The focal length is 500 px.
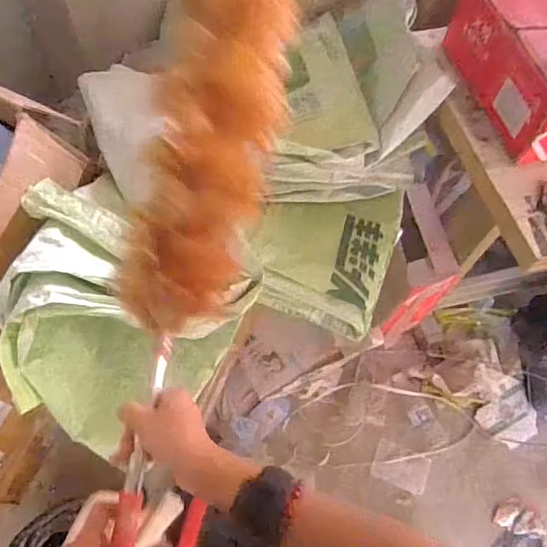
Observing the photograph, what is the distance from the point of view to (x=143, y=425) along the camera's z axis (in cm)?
41.9

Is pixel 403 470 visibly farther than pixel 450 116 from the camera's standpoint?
Yes

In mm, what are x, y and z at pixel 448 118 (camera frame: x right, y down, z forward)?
(315, -278, 943)

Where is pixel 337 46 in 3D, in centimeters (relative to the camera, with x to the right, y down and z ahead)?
(14.9, -54.0, 123.1)

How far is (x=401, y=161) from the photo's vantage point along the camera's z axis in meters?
1.026

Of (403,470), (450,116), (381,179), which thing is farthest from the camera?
(403,470)

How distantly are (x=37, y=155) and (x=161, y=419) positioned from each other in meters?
0.554

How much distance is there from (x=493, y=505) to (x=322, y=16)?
1328mm

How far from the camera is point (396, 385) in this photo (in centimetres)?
141.0

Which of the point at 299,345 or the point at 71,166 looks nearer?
the point at 71,166

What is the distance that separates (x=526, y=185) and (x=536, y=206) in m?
0.039

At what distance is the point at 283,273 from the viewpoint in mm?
924

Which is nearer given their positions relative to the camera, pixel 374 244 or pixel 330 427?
pixel 374 244

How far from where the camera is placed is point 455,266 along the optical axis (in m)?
1.186

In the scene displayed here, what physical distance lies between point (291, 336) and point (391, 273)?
27.9 centimetres

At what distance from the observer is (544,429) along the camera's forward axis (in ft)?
4.622

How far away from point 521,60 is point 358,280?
16.61 inches

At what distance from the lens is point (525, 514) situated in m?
1.279

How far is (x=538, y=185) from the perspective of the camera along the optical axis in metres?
0.842

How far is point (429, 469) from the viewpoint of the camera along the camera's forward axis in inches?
52.56

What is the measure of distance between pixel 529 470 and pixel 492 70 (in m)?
1.073

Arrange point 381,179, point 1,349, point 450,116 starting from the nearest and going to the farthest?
point 1,349, point 450,116, point 381,179

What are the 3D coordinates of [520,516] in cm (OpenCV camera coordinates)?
(61.8, 61.4, 127.1)
